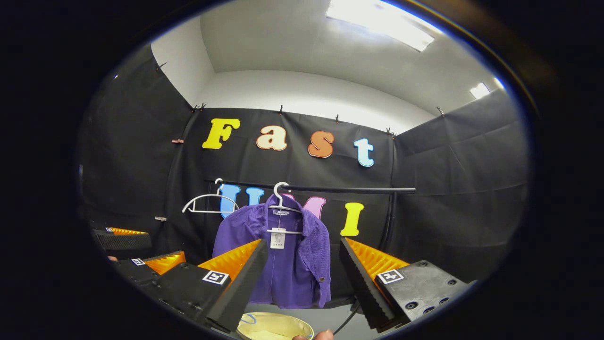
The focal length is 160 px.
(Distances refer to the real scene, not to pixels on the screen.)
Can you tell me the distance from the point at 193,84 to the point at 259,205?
1804 mm

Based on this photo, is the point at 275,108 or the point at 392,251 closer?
the point at 392,251

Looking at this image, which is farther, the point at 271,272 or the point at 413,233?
the point at 413,233

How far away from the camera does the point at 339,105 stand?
5.101ft

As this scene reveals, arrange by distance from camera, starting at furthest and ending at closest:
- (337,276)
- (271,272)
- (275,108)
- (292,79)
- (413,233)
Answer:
(292,79), (275,108), (337,276), (413,233), (271,272)

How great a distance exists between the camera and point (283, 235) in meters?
0.48

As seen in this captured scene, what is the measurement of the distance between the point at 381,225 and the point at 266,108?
1.51m

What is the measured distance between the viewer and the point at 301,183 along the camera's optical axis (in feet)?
3.41

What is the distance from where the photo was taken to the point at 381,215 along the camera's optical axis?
3.601 feet

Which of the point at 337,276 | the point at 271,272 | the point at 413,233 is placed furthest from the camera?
the point at 337,276

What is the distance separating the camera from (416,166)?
95.4 cm

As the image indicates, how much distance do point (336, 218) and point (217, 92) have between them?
1.95m

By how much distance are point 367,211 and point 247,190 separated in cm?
91.1

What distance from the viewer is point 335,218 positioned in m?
1.03

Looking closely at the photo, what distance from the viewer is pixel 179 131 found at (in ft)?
2.90

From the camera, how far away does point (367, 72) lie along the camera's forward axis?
1.43 meters

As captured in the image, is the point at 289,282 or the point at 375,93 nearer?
the point at 289,282

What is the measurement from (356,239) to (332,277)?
414 millimetres

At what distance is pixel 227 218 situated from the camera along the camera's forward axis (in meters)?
0.42

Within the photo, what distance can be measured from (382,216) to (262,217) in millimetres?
1066

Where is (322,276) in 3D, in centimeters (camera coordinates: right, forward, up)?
(7.6, 45.2, -44.6)

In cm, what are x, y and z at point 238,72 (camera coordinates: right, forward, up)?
(-86.4, 146.1, 152.3)

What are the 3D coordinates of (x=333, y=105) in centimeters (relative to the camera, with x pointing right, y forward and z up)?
(35.3, 154.0, 88.3)
